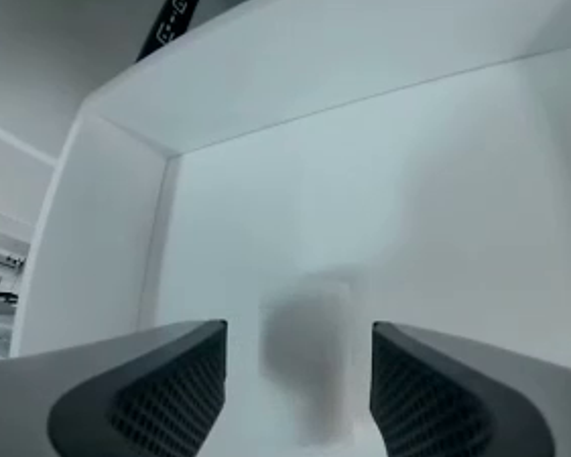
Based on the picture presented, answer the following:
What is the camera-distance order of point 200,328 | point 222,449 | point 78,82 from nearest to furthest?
point 200,328 → point 222,449 → point 78,82

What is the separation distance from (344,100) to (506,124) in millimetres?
92

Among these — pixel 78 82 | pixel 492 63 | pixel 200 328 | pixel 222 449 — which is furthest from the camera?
pixel 78 82

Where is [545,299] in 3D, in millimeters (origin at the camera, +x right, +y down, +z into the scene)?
(109, 35, 107)

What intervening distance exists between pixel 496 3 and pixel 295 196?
5.71 inches

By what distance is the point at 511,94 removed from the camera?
125 millimetres

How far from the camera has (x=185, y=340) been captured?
3.84 inches

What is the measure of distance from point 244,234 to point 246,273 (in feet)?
0.078

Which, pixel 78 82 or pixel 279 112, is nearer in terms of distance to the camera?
pixel 279 112

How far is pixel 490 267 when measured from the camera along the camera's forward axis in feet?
0.398

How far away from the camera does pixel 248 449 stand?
16.0 centimetres

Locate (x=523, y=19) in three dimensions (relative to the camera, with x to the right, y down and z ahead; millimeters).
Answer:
(115, -95, 100)

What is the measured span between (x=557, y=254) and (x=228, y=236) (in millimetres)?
177

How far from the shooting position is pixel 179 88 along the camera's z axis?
0.545ft

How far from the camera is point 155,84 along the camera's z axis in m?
0.162

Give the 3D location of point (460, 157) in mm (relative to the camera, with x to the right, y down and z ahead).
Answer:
(87, -33, 135)

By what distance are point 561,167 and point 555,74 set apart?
54 millimetres

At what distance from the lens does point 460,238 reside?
13.0 centimetres

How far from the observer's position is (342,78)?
0.152 m

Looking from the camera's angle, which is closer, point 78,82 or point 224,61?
point 224,61

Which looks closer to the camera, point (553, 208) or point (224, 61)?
point (553, 208)

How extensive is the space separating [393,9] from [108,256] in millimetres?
225

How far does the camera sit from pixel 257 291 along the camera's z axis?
0.178 m
